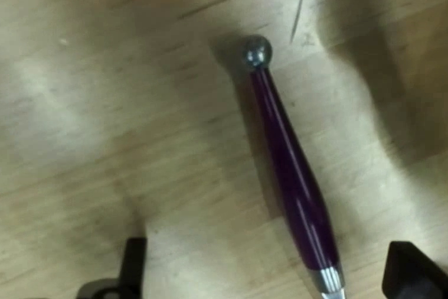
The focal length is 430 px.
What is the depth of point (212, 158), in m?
0.153
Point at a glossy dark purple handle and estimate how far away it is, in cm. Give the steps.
Position in the image: (308, 218)
Endpoints: (268, 70), (321, 270)
Apparent size = √((321 − 268)² + (270 − 70)²) = 207 px
Physical size ≈ 7.3 cm
Depth = focal length × physical size / apparent size = 430 × 7.3 / 207 = 15.2 cm
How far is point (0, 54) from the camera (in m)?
0.134
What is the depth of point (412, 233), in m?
0.173
